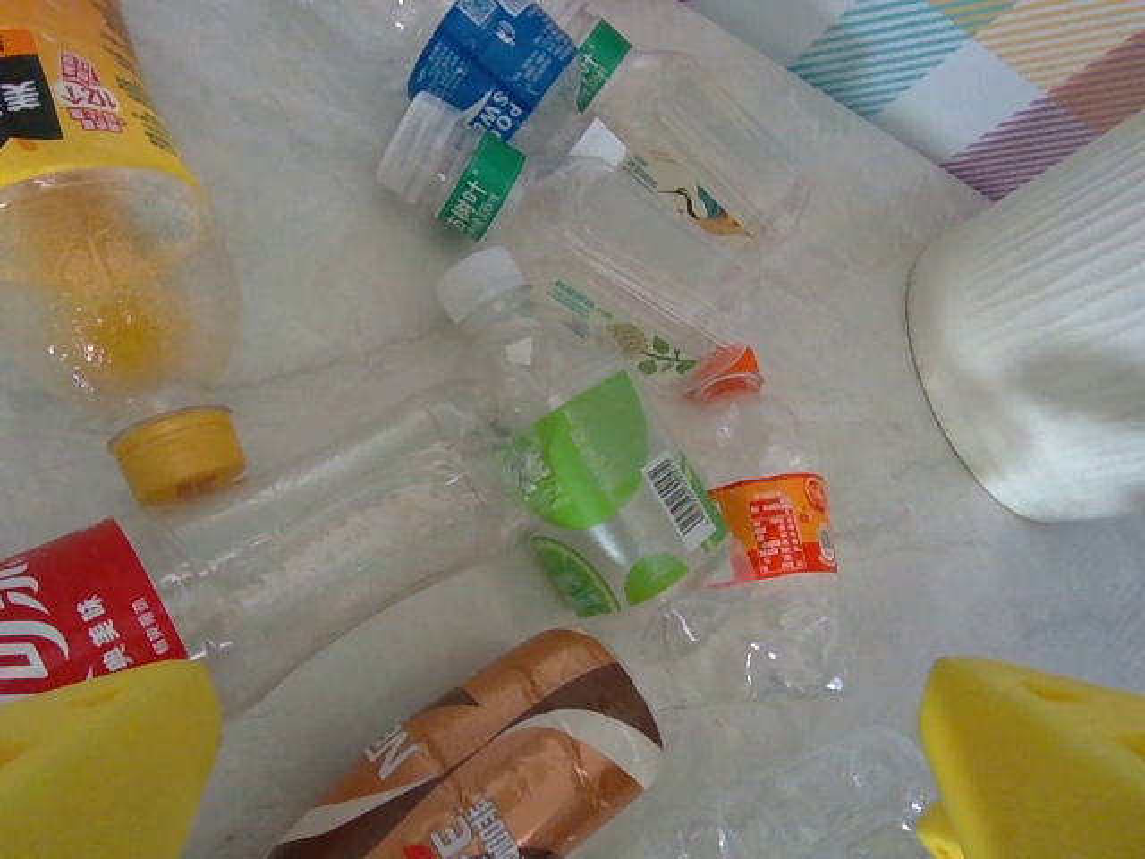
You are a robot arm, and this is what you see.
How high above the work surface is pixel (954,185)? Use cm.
0.0cm
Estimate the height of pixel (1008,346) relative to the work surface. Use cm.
6.0cm
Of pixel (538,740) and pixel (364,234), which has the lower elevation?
Pixel (364,234)
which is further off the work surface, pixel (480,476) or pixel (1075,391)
Pixel (1075,391)
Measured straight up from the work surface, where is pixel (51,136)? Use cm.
6.2cm
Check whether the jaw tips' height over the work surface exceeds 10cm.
Yes
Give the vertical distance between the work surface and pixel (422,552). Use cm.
4.3cm
